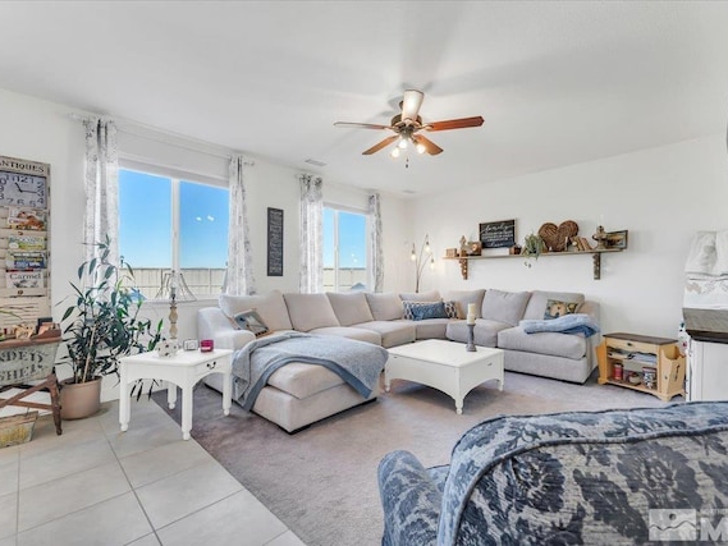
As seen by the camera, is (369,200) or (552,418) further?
(369,200)

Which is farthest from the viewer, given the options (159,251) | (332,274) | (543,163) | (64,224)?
(332,274)

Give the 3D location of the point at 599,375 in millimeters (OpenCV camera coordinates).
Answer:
(2506, 1091, 3623)

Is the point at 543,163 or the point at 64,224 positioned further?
the point at 543,163

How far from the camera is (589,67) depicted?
2340 millimetres

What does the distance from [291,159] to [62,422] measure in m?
3.33

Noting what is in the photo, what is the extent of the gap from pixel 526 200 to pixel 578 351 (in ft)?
7.69

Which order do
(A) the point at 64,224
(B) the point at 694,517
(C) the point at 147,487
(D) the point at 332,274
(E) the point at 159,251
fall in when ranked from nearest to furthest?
(B) the point at 694,517, (C) the point at 147,487, (A) the point at 64,224, (E) the point at 159,251, (D) the point at 332,274

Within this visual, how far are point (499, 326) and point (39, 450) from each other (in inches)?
172

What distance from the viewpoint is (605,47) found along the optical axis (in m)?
2.14

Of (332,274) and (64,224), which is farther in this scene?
(332,274)

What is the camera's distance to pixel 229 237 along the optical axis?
408 cm

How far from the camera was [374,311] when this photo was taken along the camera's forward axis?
5115 mm

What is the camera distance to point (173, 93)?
2810 mm

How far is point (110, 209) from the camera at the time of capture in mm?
3258

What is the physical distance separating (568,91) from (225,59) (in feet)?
8.30

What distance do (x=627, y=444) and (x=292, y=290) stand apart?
450 centimetres

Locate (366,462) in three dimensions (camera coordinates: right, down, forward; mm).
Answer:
(16, 1137, 2076)

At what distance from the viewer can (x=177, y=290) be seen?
374cm

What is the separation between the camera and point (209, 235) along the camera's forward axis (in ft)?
13.3

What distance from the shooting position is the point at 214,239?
13.4 feet

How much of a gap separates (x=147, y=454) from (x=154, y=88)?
2.64 meters

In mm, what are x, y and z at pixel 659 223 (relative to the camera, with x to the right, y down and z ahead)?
(3326, -560, 3815)
